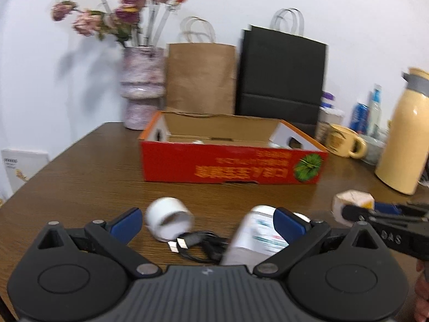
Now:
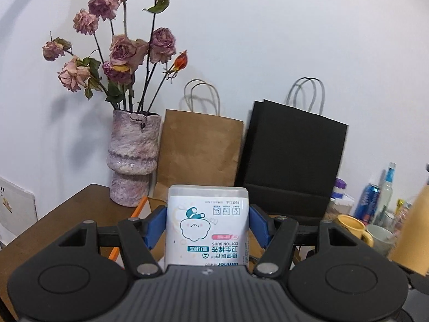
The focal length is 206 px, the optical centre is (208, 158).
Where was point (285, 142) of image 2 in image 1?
[274, 58]
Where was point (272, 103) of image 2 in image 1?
[260, 28]
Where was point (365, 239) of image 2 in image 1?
[359, 145]
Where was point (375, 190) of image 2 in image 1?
[364, 108]
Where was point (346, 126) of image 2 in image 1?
[325, 45]
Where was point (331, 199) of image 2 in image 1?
[321, 108]
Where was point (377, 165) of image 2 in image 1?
[364, 87]
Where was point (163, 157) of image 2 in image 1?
[170, 83]
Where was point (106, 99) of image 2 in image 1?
[116, 40]
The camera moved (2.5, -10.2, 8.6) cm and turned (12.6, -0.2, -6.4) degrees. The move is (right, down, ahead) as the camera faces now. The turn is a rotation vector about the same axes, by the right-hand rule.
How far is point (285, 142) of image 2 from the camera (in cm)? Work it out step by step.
Match in image 1: (274, 58)
Lens distortion: too large to triangulate
Depth ≈ 46.1 cm
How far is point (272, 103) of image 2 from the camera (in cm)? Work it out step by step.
Match in image 1: (260, 28)
Lens distortion: too large to triangulate
Depth ≈ 45.0 cm
